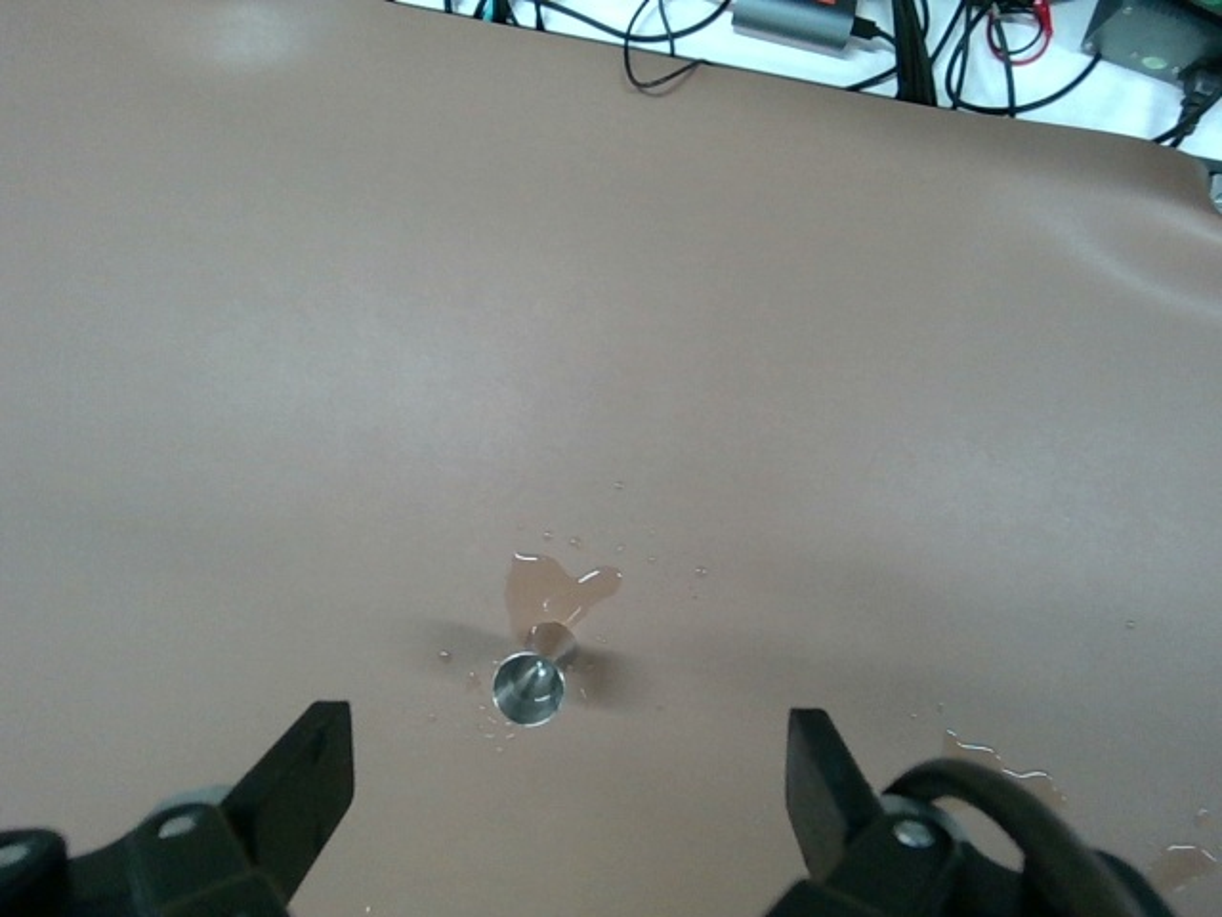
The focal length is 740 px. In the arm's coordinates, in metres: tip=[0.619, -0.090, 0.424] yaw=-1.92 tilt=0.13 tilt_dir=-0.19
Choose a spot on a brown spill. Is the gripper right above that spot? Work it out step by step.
Brown spill: pixel (541, 593)
Where the gripper would land: (617, 566)
Gap right in the picture: about -0.061 m
Gap up in the picture: about -0.021 m
Picture right, in the arm's axes = (cos(yaw), sin(yaw)) = (cos(-1.92), sin(-1.92)) = (-0.342, -0.940)
Picture up, in the arm's axes = (-sin(yaw), cos(yaw)) = (0.940, -0.342)
Move = gap right * picture right + gap up * picture up = -0.061 * (-0.342, -0.940) + (-0.021) * (0.940, -0.342) = (0.001, 0.065) m
Target = tip + move = (0.619, -0.090) + (0.001, 0.065) = (0.620, -0.025) m
Length of the move = sqrt(0.001^2 + 0.065^2) = 0.065 m
Lined up (within 0.02 m)? 0.065 >= 0.02, so no
